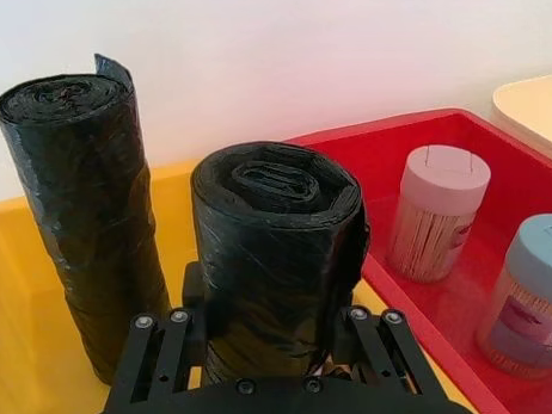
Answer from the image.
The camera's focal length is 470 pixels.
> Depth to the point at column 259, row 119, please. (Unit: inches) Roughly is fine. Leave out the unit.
16
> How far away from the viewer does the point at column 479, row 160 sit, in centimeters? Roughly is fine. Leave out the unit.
32
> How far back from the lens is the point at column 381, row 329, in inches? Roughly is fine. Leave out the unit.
6
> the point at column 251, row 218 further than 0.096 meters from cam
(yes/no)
Yes.
